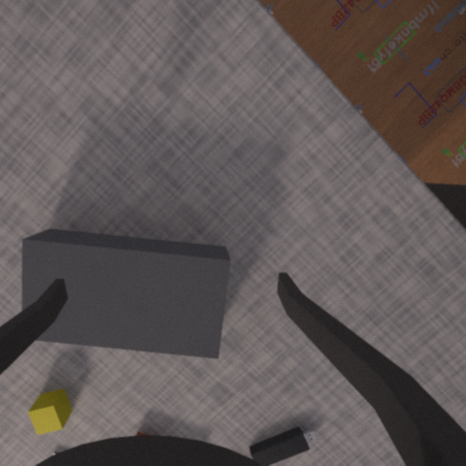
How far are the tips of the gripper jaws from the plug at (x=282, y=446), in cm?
The plug at (x=282, y=446) is 14.5 centimetres away.
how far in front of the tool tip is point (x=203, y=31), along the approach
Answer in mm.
Point (x=203, y=31) is 72 millimetres ahead.
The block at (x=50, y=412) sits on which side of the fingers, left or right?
That's left.
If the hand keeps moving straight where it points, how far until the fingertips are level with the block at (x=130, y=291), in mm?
It's 12 millimetres.
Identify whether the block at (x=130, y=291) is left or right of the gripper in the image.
Going by the photo, left.
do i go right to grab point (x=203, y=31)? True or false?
True
